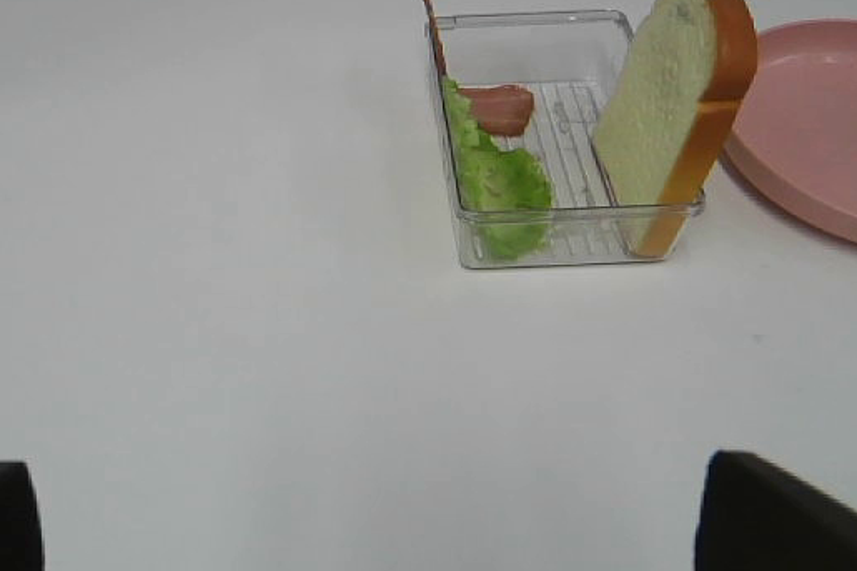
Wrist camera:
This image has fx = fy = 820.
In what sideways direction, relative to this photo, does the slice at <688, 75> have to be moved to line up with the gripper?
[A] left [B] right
A
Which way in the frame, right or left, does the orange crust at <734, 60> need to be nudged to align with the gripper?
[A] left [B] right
A
